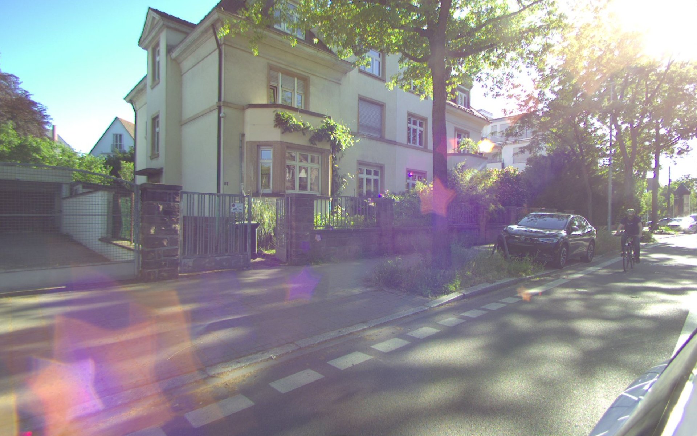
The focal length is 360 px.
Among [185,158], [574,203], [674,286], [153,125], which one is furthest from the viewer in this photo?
[574,203]

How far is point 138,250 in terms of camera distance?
690cm

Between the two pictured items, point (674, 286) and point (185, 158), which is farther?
point (185, 158)

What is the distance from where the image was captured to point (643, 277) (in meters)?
8.92

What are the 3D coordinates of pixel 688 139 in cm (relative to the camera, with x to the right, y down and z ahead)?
(2974, -615, 3108)

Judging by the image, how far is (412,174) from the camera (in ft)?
69.7

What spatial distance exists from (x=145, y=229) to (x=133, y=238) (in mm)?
282

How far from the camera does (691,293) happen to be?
7.00m

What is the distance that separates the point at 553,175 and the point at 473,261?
70.8ft

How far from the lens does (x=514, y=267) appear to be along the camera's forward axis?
30.0 ft

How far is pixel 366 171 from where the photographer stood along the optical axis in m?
18.5

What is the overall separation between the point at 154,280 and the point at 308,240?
3.79 metres

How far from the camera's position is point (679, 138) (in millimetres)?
31785

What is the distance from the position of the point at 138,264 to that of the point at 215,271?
4.96 ft

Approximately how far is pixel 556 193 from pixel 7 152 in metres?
38.3

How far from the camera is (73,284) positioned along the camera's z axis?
640 cm

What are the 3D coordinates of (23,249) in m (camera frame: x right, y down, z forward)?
(-9.75, 1.05, 10.95)

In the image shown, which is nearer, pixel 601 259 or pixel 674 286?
pixel 674 286

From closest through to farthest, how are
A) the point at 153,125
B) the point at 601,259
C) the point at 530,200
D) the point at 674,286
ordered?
the point at 674,286
the point at 601,259
the point at 153,125
the point at 530,200

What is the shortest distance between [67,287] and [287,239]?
4.59 m

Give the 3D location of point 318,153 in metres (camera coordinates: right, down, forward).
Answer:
(-1.04, -2.37, 14.79)

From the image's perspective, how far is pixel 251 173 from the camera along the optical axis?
12485mm

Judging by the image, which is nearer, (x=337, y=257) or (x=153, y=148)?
(x=337, y=257)
